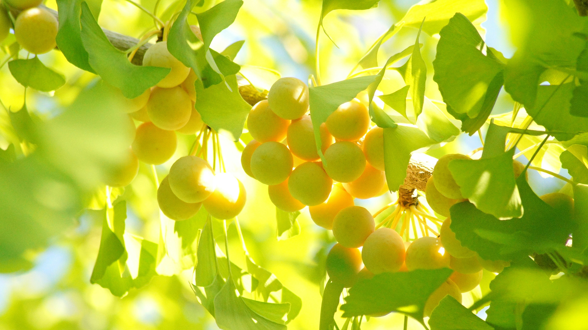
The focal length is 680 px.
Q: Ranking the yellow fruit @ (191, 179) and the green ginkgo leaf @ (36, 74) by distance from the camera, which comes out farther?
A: I'd go with the green ginkgo leaf.
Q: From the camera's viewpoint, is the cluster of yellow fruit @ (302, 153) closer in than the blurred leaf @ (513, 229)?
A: no
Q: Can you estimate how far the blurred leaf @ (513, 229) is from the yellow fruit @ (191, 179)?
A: Just about 16.9 centimeters.
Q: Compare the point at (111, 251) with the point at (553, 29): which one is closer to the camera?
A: The point at (553, 29) is closer.
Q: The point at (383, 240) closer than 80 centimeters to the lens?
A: yes
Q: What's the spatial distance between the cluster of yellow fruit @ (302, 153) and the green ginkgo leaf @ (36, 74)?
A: Approximately 19.3 centimeters.
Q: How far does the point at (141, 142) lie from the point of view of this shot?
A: The camera is 40.1 centimeters from the point at (141, 142).
